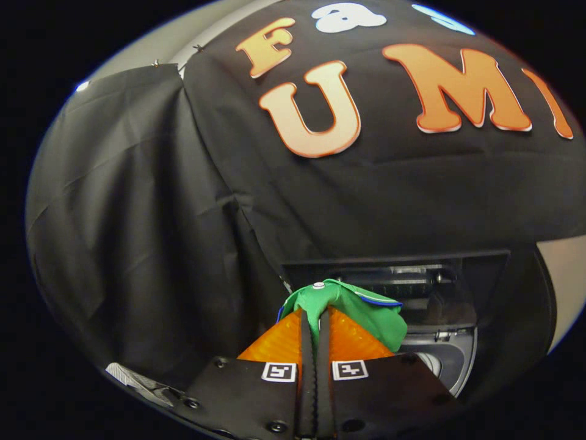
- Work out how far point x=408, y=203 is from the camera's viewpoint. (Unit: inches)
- 20.0 in, roughly.
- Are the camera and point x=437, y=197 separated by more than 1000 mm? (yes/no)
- No
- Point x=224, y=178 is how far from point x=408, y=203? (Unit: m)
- Somewhere around 0.685 m.
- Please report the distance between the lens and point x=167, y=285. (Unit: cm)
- Estimated at 57.8 cm.
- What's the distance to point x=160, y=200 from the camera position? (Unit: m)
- Point x=160, y=200 sits about 0.609 m away.
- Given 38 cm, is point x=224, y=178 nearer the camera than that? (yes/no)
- No
